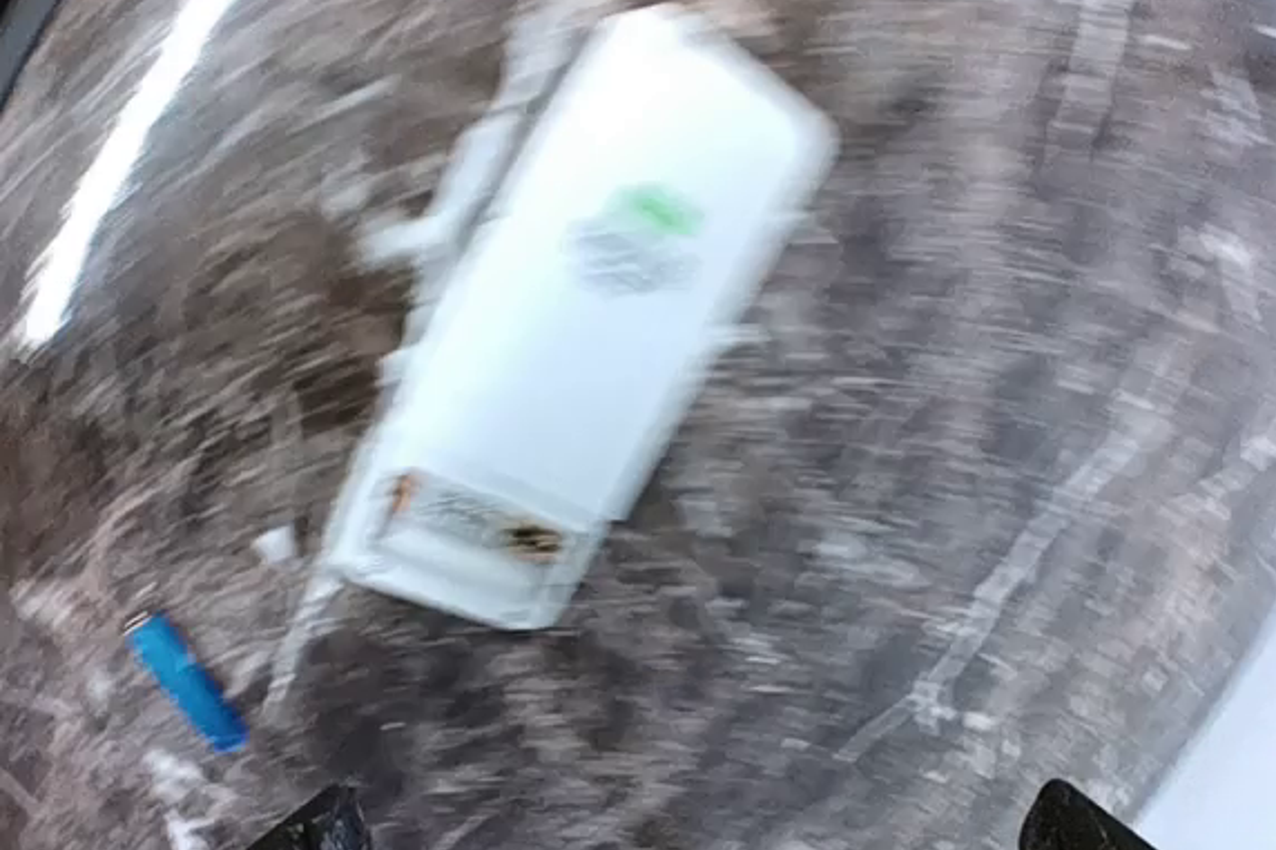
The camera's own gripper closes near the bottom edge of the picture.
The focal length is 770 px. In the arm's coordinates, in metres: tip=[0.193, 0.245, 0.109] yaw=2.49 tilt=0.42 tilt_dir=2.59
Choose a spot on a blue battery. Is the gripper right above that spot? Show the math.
Blue battery: at (150, 636)
Spot straight below the gripper: (530, 534)
Offset right in the image ≈ -0.097 m
Offset up in the image ≈ -0.011 m
Image right, in the arm's axes = (cos(yaw), sin(yaw)) = (cos(2.49), sin(2.49)) = (-0.795, 0.606)
Image up, in the arm's axes = (-sin(yaw), cos(yaw)) = (-0.606, -0.795)
Move = offset right · image right + offset up · image up = -0.097 · (-0.795, 0.606) + (-0.011) · (-0.606, -0.795) = (0.084, -0.050) m
Goal = tip + move = (0.193, 0.245) + (0.084, -0.050) = (0.277, 0.195) m
Length of the move = √(0.084² + (-0.050)²) = 0.098 m
Lined up (within 0.02 m)? 0.098 ≥ 0.02, so no
